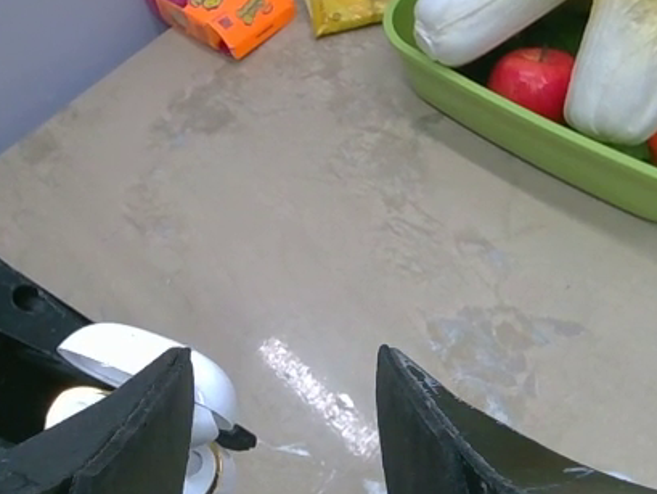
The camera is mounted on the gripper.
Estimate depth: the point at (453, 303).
Approximately 51.5 cm.
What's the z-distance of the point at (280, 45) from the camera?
Approximately 71.7 cm.
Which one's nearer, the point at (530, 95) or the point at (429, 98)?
The point at (530, 95).
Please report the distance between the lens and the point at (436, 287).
Approximately 52.5 cm.
